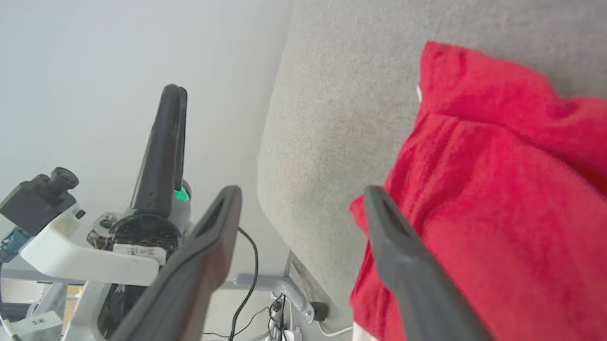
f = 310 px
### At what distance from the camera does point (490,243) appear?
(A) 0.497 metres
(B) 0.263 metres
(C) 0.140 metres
C

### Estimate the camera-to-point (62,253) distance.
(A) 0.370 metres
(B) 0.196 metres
B

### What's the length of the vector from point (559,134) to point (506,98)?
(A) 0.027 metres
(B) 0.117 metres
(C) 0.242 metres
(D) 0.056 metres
A

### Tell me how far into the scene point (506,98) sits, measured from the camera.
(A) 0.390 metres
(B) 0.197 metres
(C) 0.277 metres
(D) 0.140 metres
D

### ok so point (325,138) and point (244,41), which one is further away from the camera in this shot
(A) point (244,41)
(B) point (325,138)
A

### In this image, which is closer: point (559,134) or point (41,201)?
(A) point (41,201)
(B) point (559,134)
B

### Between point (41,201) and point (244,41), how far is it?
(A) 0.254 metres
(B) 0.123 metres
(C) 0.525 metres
C

